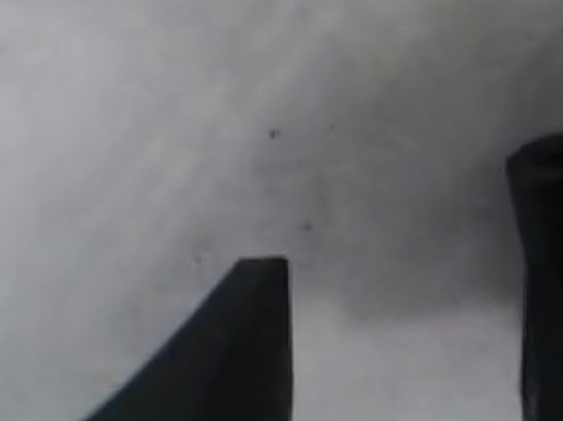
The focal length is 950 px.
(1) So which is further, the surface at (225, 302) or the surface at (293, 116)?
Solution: the surface at (293, 116)
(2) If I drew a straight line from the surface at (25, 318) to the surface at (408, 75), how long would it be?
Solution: 6.1 centimeters
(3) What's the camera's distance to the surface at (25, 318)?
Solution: 13.7 centimeters
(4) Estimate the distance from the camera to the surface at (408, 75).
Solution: 12.7 centimeters
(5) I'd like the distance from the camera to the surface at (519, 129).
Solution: 13.0 centimeters
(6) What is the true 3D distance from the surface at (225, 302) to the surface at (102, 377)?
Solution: 4.1 centimeters
